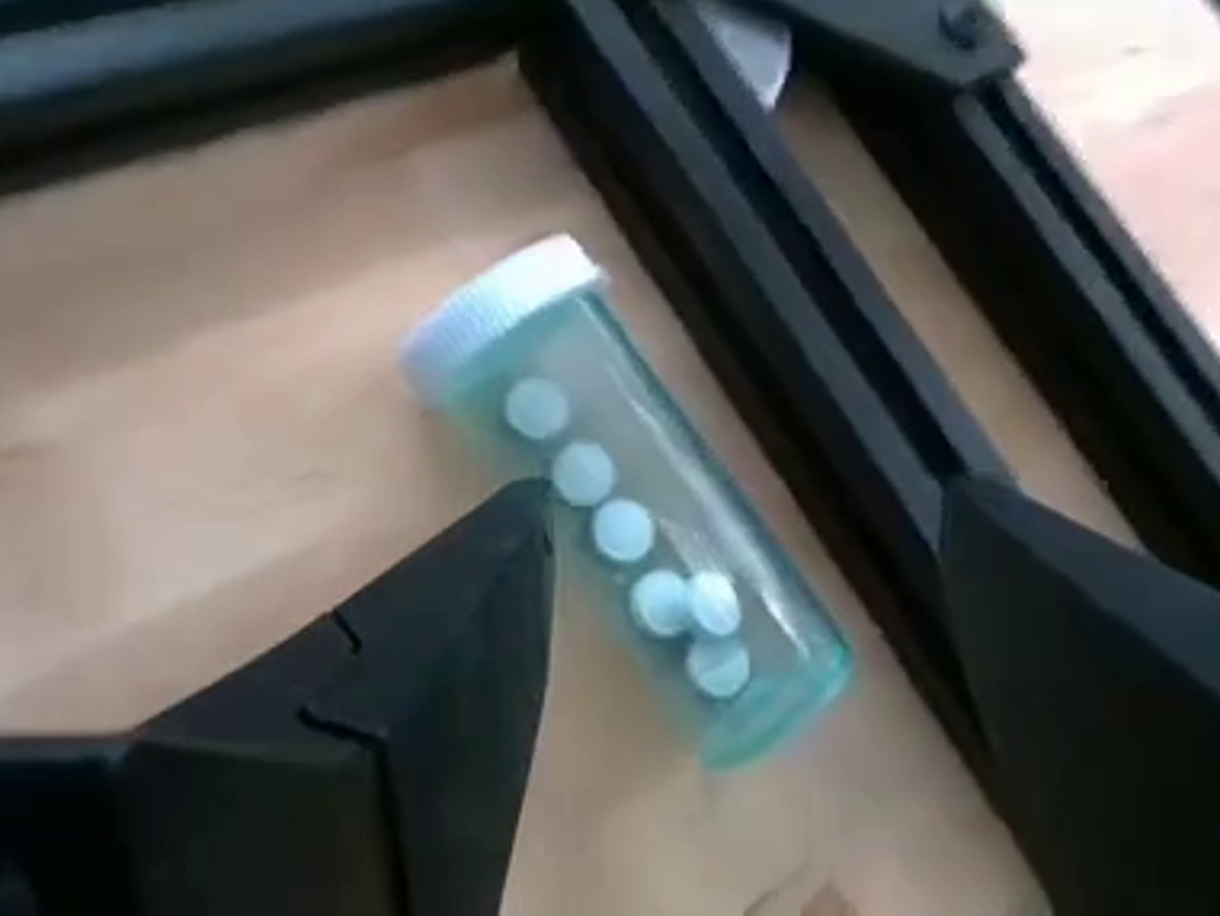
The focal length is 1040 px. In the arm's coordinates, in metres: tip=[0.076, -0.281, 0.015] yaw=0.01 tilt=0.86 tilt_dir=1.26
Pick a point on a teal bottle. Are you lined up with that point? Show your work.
Teal bottle: at (632, 507)
Where the gripper would land if lowered vertically: (693, 559)
Offset right in the picture ~ -0.008 m
Offset up in the picture ~ 0.006 m
Picture right, in the arm's axes = (cos(yaw), sin(yaw)) = (cos(0.01), sin(0.01)) = (1.000, 0.010)
Picture up, in the arm's axes = (-sin(yaw), cos(yaw)) = (-0.010, 1.000)
Move = offset right * picture right + offset up * picture up = -0.008 * (1.000, 0.010) + 0.006 * (-0.010, 1.000) = (-0.008, 0.006) m
Goal = tip + move = (0.076, -0.281) + (-0.008, 0.006) = (0.068, -0.275) m
Distance to move = sqrt((-0.008)**2 + 0.006**2) = 0.010 m
Lined up (within 0.02 m)? 0.010 < 0.02, so yes
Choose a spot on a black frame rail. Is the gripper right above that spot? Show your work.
Black frame rail: at (779, 312)
Where the gripper would land if lowered vertically: (693, 559)
Offset right in the picture ~ 0.009 m
Offset up in the picture ~ 0.033 m
Picture right, in the arm's axes = (cos(yaw), sin(yaw)) = (cos(0.01), sin(0.01)) = (1.000, 0.010)
Picture up, in the arm's axes = (-sin(yaw), cos(yaw)) = (-0.010, 1.000)
Move = offset right * picture right + offset up * picture up = 0.009 * (1.000, 0.010) + 0.033 * (-0.010, 1.000) = (0.009, 0.033) m
Goal = tip + move = (0.076, -0.281) + (0.009, 0.033) = (0.085, -0.248) m
Distance to move = sqrt(0.009**2 + 0.033**2) = 0.034 m
Lined up (within 0.02 m)? 0.034 >= 0.02, so no
